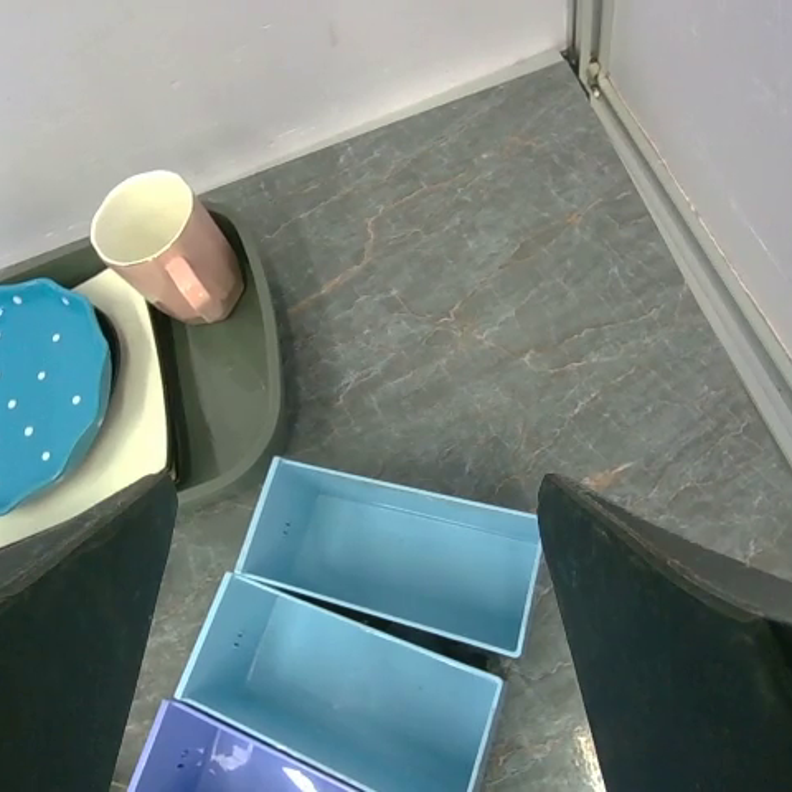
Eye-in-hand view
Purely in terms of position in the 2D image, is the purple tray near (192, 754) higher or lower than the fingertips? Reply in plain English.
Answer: In the 2D image, the purple tray near (192, 754) appears lower than the fingertips.
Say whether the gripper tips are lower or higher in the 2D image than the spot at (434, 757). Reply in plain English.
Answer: The gripper tips are higher in the 2D image.
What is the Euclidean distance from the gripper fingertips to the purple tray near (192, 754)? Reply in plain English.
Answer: Distance from the claw tips to the purple tray near (192, 754) is estimated at 32.4 cm.
